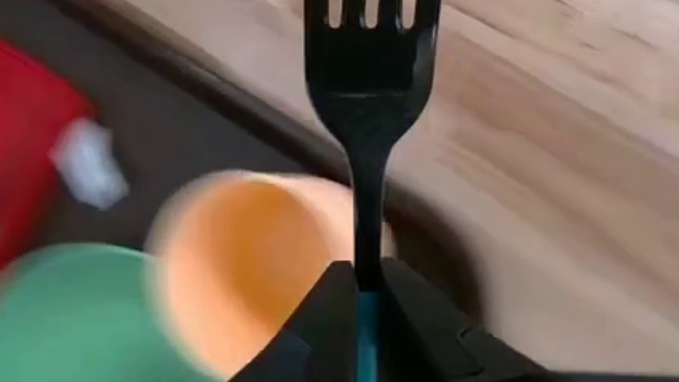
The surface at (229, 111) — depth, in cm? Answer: 30.3 cm.
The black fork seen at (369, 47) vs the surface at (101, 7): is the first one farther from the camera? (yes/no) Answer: No.
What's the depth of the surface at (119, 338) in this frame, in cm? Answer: 32.6 cm.
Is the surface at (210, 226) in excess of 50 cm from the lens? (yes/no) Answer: No.
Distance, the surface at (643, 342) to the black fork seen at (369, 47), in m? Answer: 0.230 m.
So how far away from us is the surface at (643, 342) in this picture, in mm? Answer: 251 mm.
